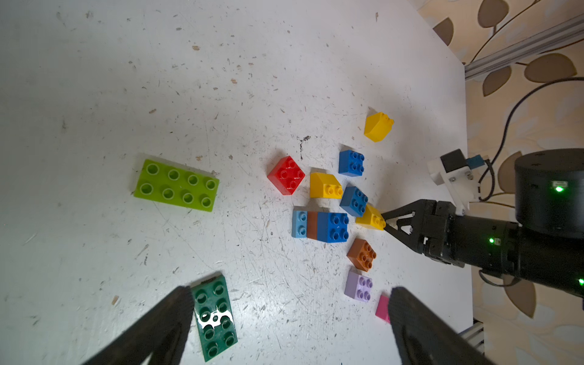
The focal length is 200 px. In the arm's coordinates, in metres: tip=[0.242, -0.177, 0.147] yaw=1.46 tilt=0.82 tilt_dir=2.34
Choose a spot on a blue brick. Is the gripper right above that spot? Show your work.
Blue brick: at (351, 160)
Going straight down, the gripper lands at: (215, 252)
Error right in the picture ≈ 0.179 m
Error up in the picture ≈ 0.106 m
Picture right, in the arm's axes = (cos(yaw), sin(yaw)) = (cos(1.46), sin(1.46)) = (0.111, 0.994)
Picture up, in the arm's axes = (-sin(yaw), cos(yaw)) = (-0.994, 0.111)
Move = error right × picture right + error up × picture up = 0.179 × (0.111, 0.994) + 0.106 × (-0.994, 0.111) = (-0.085, 0.190) m
New position = tip + move = (0.242, -0.177) + (-0.085, 0.190) = (0.157, 0.013) m
Distance to move = √((-0.085)² + 0.190²) = 0.208 m
Lined up (within 0.02 m)? 0.208 ≥ 0.02, so no
